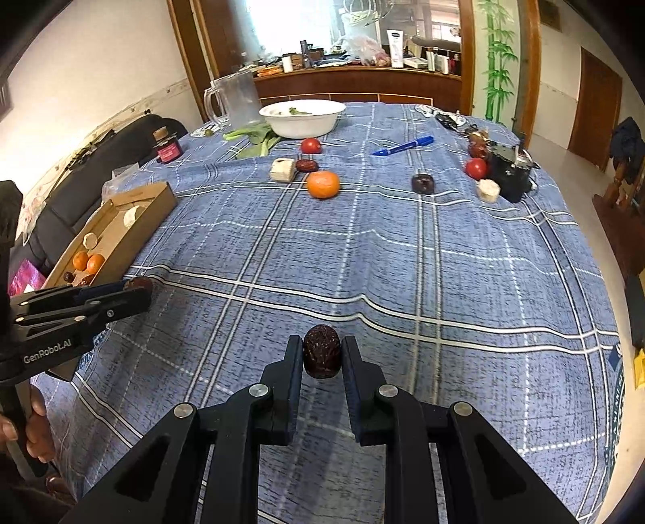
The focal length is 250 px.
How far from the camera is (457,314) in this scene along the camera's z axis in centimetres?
15.8

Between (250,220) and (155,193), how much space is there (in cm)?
19.8

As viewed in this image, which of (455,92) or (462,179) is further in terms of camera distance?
(455,92)

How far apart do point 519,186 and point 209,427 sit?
0.343 metres

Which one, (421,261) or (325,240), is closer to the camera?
(421,261)

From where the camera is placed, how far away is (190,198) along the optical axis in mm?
319

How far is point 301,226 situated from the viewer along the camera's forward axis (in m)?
0.238

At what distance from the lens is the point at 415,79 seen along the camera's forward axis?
2.012 ft

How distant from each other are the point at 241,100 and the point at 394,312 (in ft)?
1.669

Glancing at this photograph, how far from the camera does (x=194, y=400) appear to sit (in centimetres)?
14.4

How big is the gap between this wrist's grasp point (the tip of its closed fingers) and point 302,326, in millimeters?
44

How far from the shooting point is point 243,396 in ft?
0.243

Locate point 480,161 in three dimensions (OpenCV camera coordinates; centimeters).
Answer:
(20.7, -15.0, 24.2)

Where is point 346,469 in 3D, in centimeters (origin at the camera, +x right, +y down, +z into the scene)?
(1.6, 10.7, 10.8)

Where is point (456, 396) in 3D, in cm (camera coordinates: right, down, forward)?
(8.5, 7.3, 12.4)

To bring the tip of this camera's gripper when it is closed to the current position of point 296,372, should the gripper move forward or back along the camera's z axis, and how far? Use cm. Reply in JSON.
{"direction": "back", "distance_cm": 3.9}

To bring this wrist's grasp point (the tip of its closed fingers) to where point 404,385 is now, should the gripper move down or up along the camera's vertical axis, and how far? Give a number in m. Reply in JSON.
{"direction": "down", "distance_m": 0.030}

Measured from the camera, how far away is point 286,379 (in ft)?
0.279

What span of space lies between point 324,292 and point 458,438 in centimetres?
14.4

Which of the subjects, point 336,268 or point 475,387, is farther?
point 336,268

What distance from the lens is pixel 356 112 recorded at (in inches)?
17.73

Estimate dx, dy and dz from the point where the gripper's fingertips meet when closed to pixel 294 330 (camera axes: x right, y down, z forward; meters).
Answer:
(-0.018, 0.000, 0.041)

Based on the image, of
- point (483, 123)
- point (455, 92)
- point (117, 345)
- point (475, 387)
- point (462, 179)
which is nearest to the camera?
point (475, 387)

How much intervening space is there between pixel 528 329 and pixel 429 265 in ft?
0.325

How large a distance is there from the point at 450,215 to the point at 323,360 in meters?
0.200

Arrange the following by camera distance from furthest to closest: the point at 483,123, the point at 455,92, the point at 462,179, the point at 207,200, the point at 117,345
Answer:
the point at 455,92
the point at 483,123
the point at 207,200
the point at 462,179
the point at 117,345

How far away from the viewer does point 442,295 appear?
0.556 ft
